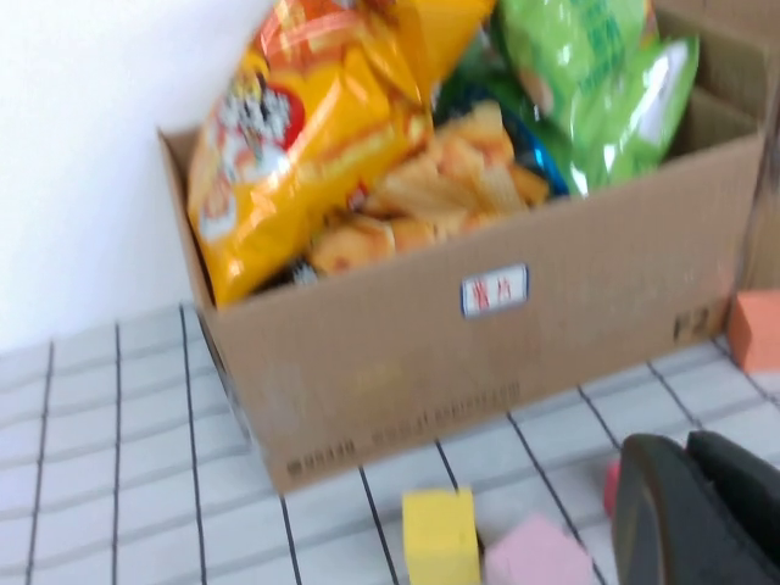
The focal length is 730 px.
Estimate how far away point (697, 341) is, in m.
0.484
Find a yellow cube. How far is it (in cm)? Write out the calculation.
Position in the image: (440, 529)
Opposite edges: (403, 539), (475, 537)
Size in the image = sqrt((475 - 403)**2 + (539 - 537)**2) = 72 px
Real size ~ 3.5 cm
Distance from the camera = focal length * real size / size in the image = 730 * 3.5 / 72 = 35.5 cm
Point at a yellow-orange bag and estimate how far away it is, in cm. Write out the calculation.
Position in the image: (323, 109)
Opposite edges: (232, 82), (387, 170)
Size in the image = sqrt((387 - 232)**2 + (170 - 82)**2) = 178 px
Real size ~ 9.3 cm
Distance from the camera = focal length * real size / size in the image = 730 * 9.3 / 178 = 38.1 cm
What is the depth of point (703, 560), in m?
0.077
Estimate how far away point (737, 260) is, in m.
0.441
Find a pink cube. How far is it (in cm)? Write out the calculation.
Position in the image: (534, 555)
Opposite edges: (488, 550), (583, 550)
Size in the image = 583 - 488 = 95 px
Real size ~ 4.4 cm
Distance from the camera = focal length * real size / size in the image = 730 * 4.4 / 95 = 33.8 cm
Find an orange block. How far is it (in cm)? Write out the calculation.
Position in the image: (753, 328)
Opposite edges: (753, 291), (753, 371)
Size in the image = 371 - 291 = 80 px
Real size ~ 4.9 cm
Distance from the camera = focal length * real size / size in the image = 730 * 4.9 / 80 = 44.7 cm
